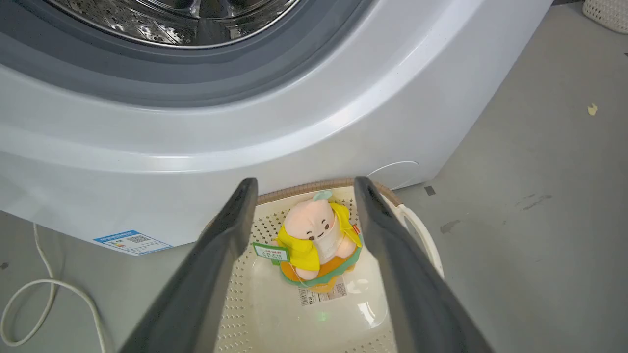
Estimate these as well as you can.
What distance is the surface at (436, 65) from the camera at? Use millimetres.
230 millimetres
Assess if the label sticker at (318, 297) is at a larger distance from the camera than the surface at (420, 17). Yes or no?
Yes
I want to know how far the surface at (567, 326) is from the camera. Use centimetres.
35.4 centimetres
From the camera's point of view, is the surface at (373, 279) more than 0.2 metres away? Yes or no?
Yes
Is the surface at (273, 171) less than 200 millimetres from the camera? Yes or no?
No
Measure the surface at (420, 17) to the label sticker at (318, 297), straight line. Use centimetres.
42.1 centimetres
